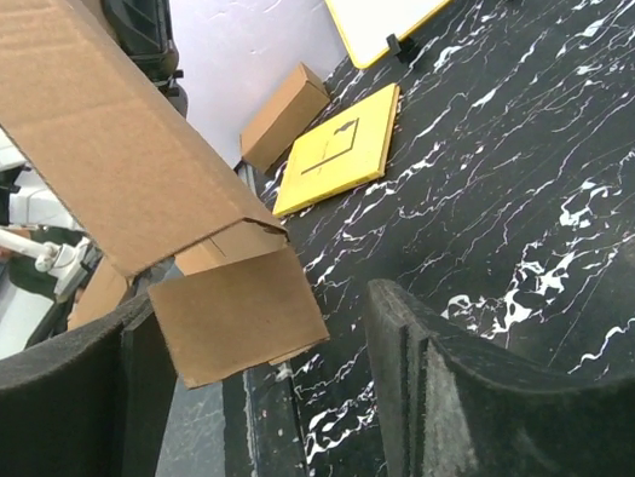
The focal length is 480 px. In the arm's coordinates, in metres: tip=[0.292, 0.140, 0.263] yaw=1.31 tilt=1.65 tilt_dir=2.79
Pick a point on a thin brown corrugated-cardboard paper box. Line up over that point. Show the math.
Thin brown corrugated-cardboard paper box: at (42, 75)
Going straight down, the gripper lands at: (602, 474)
Gap right in the picture ~ 0.004 m
Gap up in the picture ~ 0.022 m
Picture right, in the arm's axes = (cos(yaw), sin(yaw)) = (cos(1.31), sin(1.31)) = (0.258, 0.966)
Picture up, in the arm's axes = (-sin(yaw), cos(yaw)) = (-0.966, 0.258)
Move = gap right * picture right + gap up * picture up = 0.004 * (0.258, 0.966) + 0.022 * (-0.966, 0.258) = (-0.020, 0.010) m
Goal = tip + move = (0.292, 0.140) + (-0.020, 0.010) = (0.272, 0.150) m
Length of the move = sqrt((-0.020)**2 + 0.010**2) = 0.022 m
Lined up already (within 0.02 m)? 0.022 >= 0.02, so no
